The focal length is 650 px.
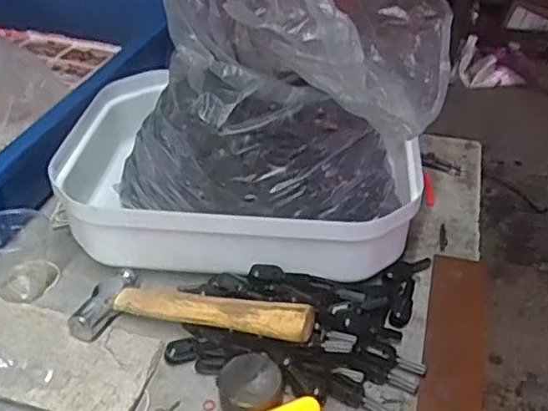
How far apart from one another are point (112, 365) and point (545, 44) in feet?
8.210

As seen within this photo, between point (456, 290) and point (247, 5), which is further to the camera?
point (456, 290)

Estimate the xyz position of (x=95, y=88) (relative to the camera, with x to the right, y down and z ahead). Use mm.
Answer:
(-149, -97, 545)

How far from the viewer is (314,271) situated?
1.522ft

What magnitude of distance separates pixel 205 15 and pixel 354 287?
0.689 feet

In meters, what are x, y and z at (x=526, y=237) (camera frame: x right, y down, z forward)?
(0.631, 0.080, 1.602)

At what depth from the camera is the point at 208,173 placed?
0.431 meters

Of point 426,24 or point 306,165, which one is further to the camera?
point 426,24

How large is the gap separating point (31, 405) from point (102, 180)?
9.32 inches

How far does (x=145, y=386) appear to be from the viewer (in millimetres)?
406

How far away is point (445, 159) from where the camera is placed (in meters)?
0.623

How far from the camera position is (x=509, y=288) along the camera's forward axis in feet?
4.749

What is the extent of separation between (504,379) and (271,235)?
0.966 meters

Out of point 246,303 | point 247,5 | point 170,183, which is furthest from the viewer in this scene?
point 170,183

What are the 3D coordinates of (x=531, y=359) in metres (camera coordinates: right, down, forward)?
(0.509, 0.304, 1.267)

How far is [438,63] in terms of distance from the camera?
1.565 ft

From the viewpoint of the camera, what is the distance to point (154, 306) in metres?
0.435

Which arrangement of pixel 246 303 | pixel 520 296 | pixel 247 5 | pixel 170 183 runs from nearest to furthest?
pixel 247 5 < pixel 246 303 < pixel 170 183 < pixel 520 296

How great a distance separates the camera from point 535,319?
1366 mm

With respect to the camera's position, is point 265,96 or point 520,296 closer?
point 265,96

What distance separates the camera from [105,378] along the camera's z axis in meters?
0.408

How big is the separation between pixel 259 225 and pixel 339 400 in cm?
12.2

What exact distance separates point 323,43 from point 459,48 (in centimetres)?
235.9
